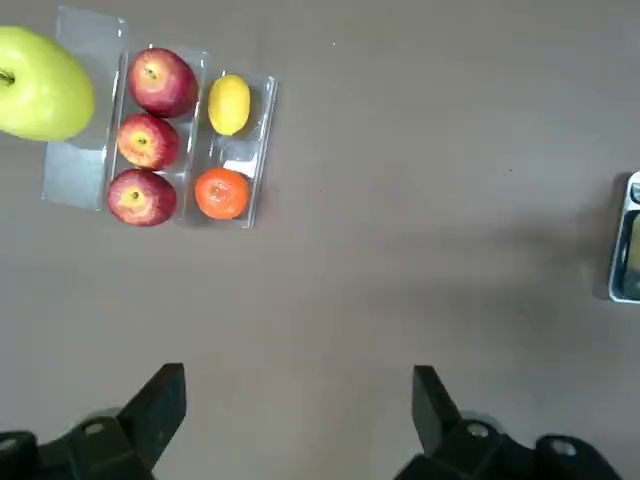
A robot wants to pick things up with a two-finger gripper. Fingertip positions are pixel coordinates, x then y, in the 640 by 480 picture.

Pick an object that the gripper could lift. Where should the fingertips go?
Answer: [[223, 162], [224, 224]]

